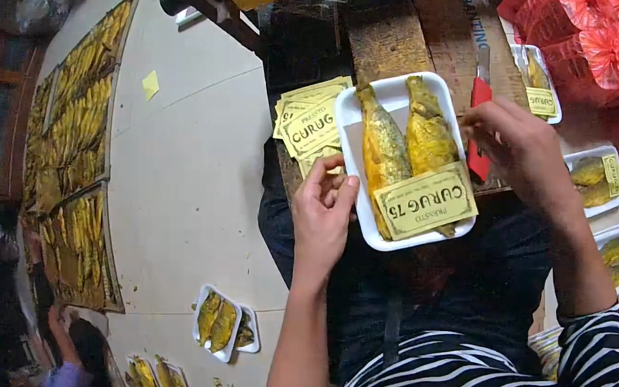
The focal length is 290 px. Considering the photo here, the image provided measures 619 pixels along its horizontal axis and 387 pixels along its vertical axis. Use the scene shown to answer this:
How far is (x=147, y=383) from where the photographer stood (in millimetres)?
731

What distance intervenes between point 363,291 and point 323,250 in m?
0.187

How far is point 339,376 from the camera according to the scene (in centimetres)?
40.7

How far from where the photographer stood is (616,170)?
38.4 centimetres

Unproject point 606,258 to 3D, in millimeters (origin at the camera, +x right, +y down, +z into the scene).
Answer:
(609, 115, 349)

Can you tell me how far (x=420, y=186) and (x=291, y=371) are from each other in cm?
25.5

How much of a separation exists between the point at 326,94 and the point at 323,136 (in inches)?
2.36

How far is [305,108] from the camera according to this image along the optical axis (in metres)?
0.384

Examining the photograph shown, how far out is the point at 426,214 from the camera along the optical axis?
0.288m

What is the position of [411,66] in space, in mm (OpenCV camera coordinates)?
(111, -154, 303)

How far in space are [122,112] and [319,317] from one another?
0.967 m

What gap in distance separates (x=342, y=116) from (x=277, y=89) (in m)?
0.134

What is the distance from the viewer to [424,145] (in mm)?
288

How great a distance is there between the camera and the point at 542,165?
17.5cm

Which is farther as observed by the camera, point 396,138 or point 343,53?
point 343,53

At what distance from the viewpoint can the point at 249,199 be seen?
66.0cm

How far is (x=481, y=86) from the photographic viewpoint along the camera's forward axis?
30.4cm

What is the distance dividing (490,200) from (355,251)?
0.231 metres

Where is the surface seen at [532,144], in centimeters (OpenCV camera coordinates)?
(17.0, -4.5, 17.5)
